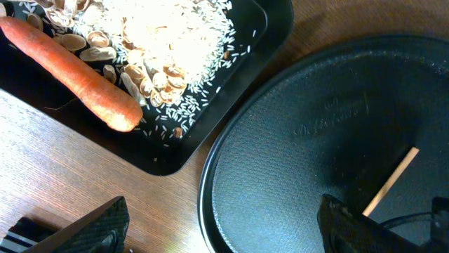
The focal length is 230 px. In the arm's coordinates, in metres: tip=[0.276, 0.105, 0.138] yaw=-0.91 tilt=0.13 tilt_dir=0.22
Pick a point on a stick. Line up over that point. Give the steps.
Stick: at (414, 151)
Spot straight below the gripper: (217, 117)
Gap right in the picture ≈ 0.231 m
Gap up in the picture ≈ -0.049 m
Picture right, in the arm's axes = (cos(yaw), sin(yaw)) = (cos(-0.91), sin(-0.91)) = (0.614, -0.790)
Picture up, in the arm's axes = (-sin(yaw), cos(yaw)) = (0.790, 0.614)
Move = gap right * picture right + gap up * picture up = 0.231 * (0.614, -0.790) + (-0.049) * (0.790, 0.614) = (0.103, -0.213) m
Target = tip + move = (0.276, 0.105) + (0.103, -0.213) = (0.379, -0.108) m
Distance to move = sqrt(0.103^2 + (-0.213)^2) = 0.237 m
Lined up to begin with (within 0.02 m)? 0.237 >= 0.02, so no
